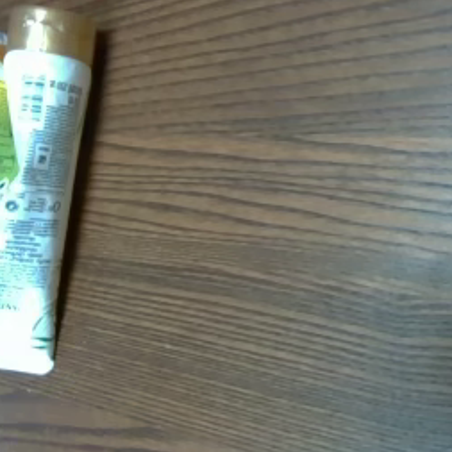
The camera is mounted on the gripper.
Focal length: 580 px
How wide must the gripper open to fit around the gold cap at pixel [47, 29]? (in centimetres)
2.4 cm
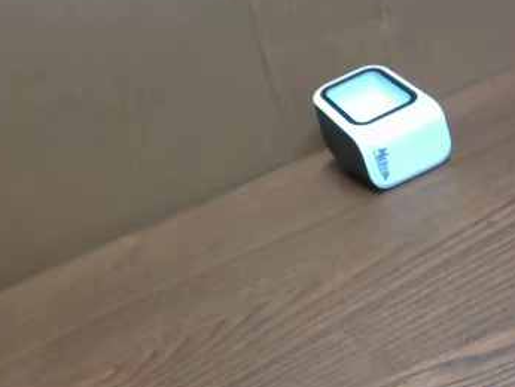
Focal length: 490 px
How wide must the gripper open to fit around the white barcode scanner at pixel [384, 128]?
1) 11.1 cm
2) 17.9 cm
1
